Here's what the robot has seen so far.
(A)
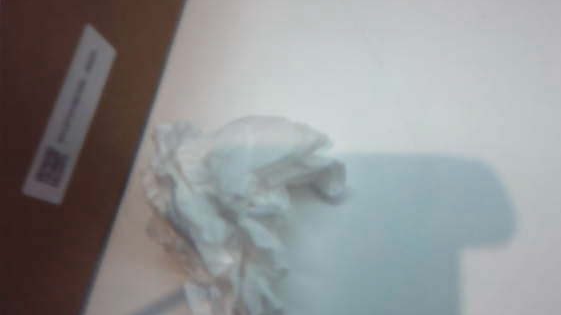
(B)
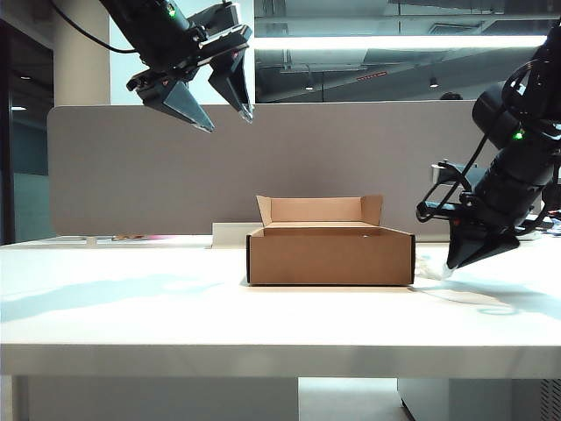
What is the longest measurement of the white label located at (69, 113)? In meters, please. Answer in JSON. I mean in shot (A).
{"value_m": 0.043}
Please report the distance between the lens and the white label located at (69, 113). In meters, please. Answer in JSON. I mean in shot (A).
{"value_m": 0.110}
